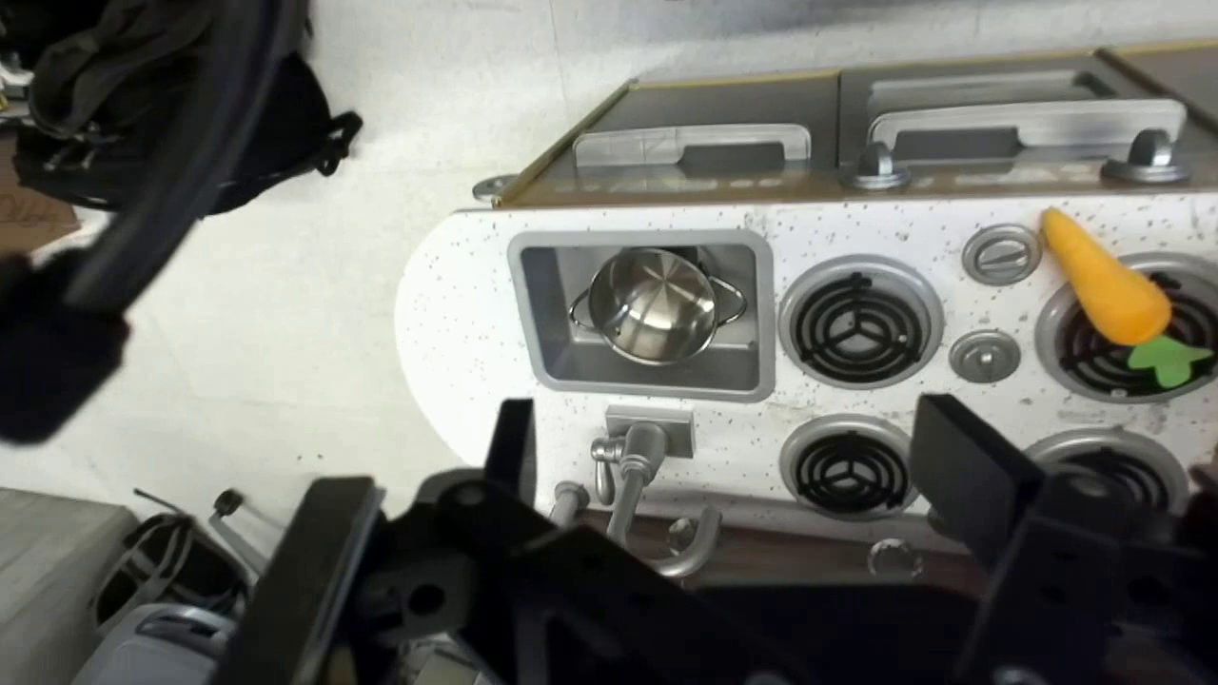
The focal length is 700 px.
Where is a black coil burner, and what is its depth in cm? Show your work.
Position in the image: (856, 326)
Endpoints: (804, 301), (910, 366)
Span in the image = sqrt((910 - 804)^2 + (366 - 301)^2) = 124 px
Actual span ≈ 10.8 cm
Distance from the camera = focal length * actual span / span in the image = 700 * 10.8 / 124 = 61.0 cm
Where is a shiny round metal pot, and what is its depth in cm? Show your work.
Position in the image: (653, 303)
Endpoints: (601, 268), (709, 342)
Span in the image = sqrt((709 - 601)^2 + (342 - 268)^2) = 131 px
Actual span ≈ 13.3 cm
Distance from the camera = focal length * actual span / span in the image = 700 * 13.3 / 131 = 71.1 cm
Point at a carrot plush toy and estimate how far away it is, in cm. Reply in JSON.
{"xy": [1127, 305], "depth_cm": 49.2}
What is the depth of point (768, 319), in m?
0.647
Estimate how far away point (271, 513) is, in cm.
221.1
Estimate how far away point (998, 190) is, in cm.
54.5
